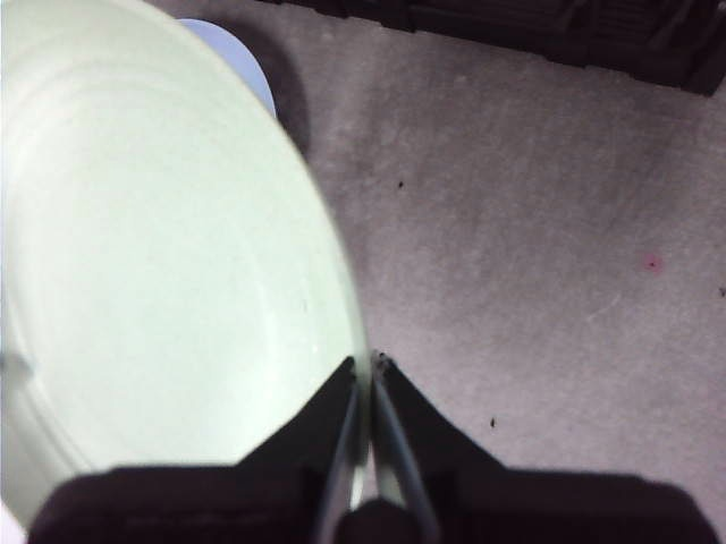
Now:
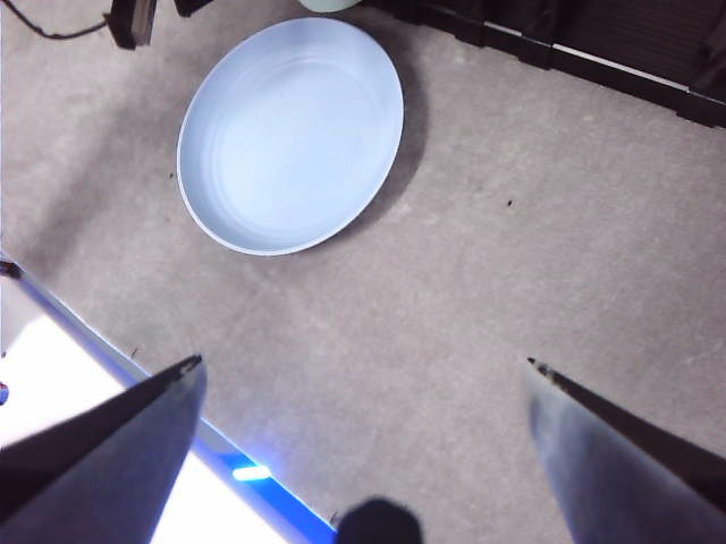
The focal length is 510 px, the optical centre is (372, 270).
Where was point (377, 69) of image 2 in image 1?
[244, 65]
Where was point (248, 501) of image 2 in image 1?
hidden
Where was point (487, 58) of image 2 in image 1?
[353, 29]
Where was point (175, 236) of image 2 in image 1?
hidden
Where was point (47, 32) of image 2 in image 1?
out of view
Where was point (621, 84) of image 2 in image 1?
[486, 37]
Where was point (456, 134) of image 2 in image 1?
[338, 119]
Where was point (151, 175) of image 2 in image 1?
hidden
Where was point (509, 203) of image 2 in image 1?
[400, 185]
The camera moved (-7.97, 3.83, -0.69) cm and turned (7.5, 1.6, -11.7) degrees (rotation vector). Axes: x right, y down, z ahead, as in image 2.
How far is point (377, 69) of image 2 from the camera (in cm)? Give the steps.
In image 1: (244, 65)
Lens distortion: small
Corrected for the turn = (244, 65) rotated by (-7.5, -1.6, 11.7) degrees = (271, 116)
Shift in x = 271 - 377 = -106 px
Pixels from centre = 271 - 372 = -101 px
Depth = (focal length · move right - pixels from centre · move ahead) / shift = (510 · (-7.97) - (-101) · (-0.69)) / (-106) = (-4064.7 - 69.69) / (-106) = -4134.39 / (-106) = 39.0 cm
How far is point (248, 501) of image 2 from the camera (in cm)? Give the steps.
In image 1: hidden, so can't triangulate
Estimated depth ≈ 37.8 cm
